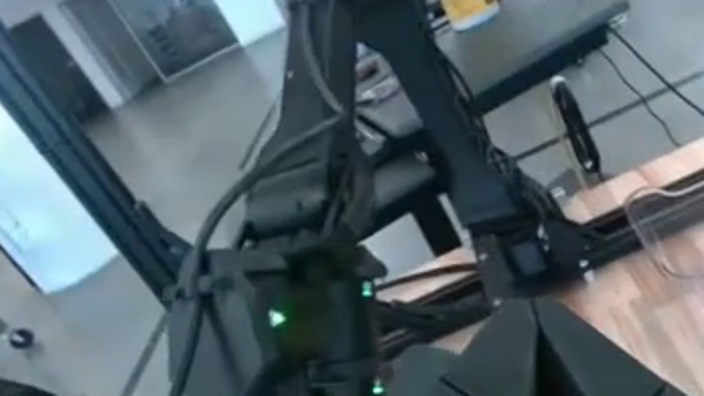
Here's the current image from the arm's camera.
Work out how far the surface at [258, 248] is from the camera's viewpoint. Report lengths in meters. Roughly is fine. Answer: 0.38 meters
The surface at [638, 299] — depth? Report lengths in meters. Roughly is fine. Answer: 0.65 meters
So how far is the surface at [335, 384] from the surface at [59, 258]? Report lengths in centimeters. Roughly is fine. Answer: 443 centimeters
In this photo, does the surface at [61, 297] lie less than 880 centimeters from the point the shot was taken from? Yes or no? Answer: yes
